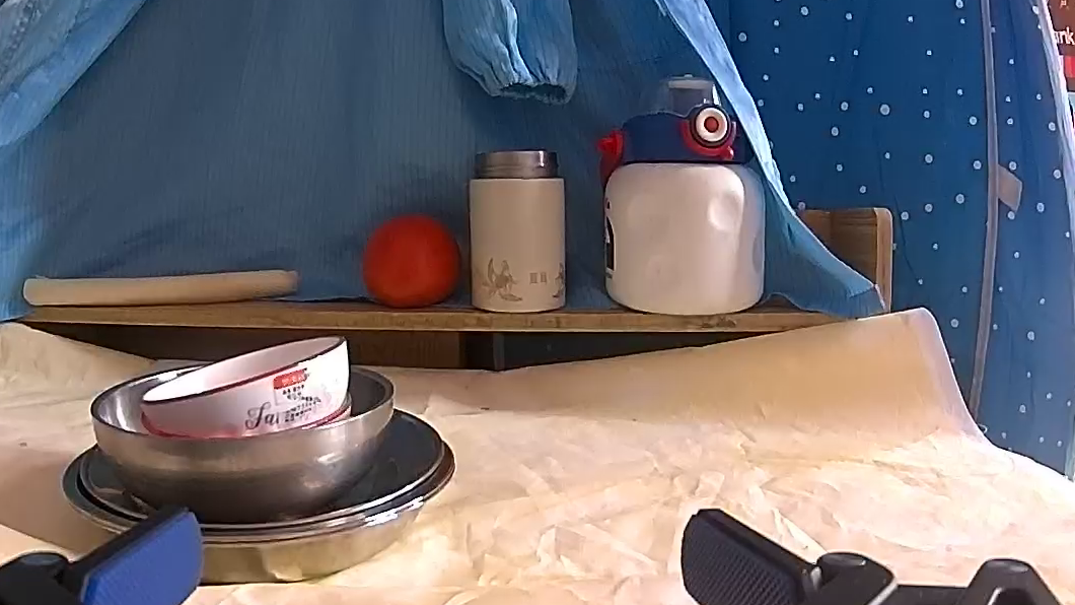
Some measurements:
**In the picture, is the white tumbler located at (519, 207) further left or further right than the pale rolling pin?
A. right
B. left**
A. right

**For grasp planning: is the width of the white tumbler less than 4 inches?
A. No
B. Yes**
B. Yes

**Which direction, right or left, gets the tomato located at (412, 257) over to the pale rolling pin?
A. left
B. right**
A. left

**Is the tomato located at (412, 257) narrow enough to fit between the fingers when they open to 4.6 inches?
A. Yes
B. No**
A. Yes

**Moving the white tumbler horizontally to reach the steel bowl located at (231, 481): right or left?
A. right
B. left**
B. left

